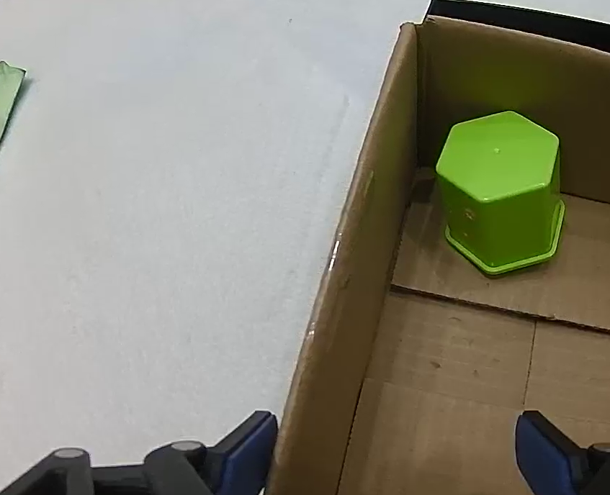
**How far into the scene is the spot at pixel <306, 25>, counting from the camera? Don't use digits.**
Thirteen inches.

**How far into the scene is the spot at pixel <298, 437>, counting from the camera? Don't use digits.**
Six inches.

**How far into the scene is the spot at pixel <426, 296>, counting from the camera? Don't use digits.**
Nine inches.

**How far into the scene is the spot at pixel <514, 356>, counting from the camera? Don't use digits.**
Eight inches.

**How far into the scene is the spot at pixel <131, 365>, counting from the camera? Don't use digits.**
Ten inches.

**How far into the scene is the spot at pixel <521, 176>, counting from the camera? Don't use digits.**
Seven inches.

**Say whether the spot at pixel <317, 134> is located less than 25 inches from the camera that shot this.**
Yes.

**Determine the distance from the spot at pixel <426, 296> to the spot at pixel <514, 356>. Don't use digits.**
Two inches.

